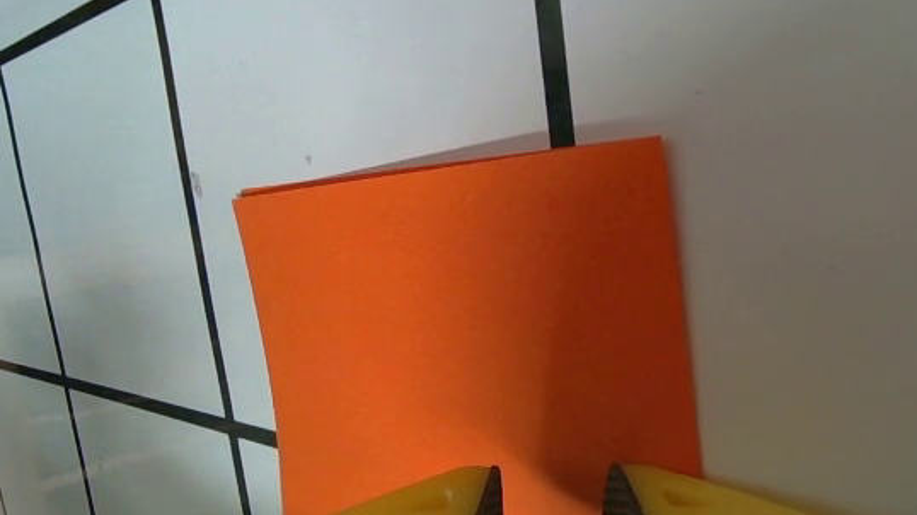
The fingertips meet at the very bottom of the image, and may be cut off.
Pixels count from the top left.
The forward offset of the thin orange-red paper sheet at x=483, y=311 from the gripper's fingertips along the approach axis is 2cm.
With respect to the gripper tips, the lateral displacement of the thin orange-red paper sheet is 1cm to the left.
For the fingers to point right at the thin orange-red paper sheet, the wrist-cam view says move up.
